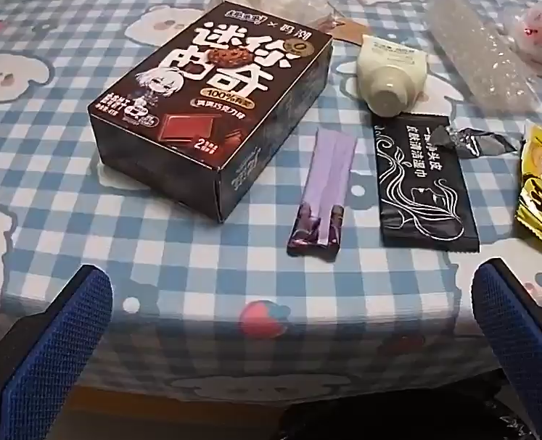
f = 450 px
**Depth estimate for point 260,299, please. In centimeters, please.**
22.0 cm.

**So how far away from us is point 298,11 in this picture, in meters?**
0.335 m.

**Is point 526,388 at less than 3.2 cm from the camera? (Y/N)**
N.

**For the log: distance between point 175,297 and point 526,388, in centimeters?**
17.2 cm.

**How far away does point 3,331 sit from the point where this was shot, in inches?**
9.2 in.

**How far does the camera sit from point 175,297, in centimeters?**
21.8 cm.

